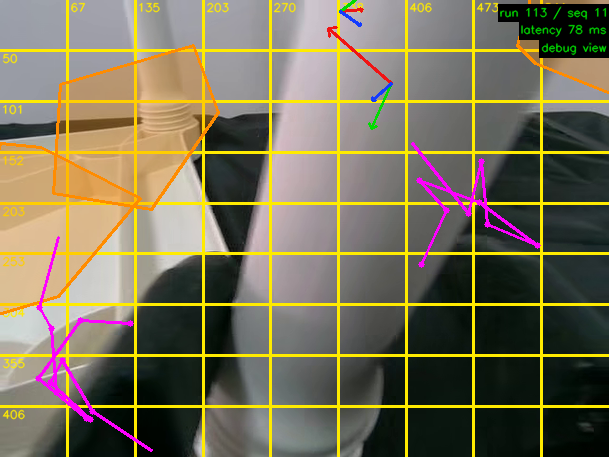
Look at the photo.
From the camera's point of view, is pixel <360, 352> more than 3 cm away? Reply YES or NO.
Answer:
YES
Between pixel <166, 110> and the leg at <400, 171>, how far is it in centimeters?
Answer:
about 32.8 cm
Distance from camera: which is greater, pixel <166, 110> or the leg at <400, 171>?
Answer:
pixel <166, 110>
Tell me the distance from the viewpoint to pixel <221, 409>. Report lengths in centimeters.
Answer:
about 7.6 cm
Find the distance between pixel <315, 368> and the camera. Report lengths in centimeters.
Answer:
about 7.1 cm
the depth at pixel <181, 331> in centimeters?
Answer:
about 6.0 cm
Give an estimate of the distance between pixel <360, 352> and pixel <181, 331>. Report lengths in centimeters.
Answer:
about 3.3 cm
